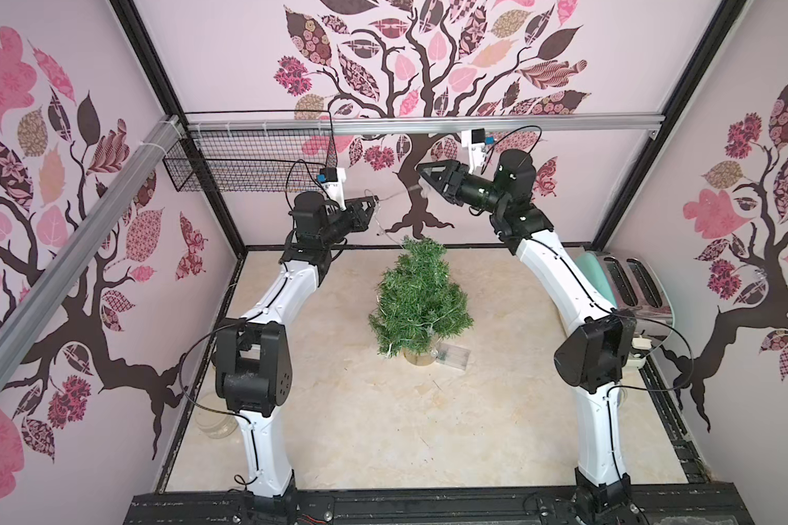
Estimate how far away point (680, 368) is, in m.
0.938
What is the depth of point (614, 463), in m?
0.638
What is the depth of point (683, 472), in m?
0.808
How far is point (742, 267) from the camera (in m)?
0.757
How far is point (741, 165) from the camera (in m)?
0.761
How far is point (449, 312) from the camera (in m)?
0.776
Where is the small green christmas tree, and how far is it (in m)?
(416, 306), 0.748 m
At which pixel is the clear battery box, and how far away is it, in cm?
(452, 355), 98.2 cm
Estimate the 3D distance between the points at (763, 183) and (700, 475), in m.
0.619
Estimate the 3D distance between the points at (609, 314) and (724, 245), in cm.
45.9
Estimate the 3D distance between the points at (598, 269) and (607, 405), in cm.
42.6
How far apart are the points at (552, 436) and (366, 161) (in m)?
0.842
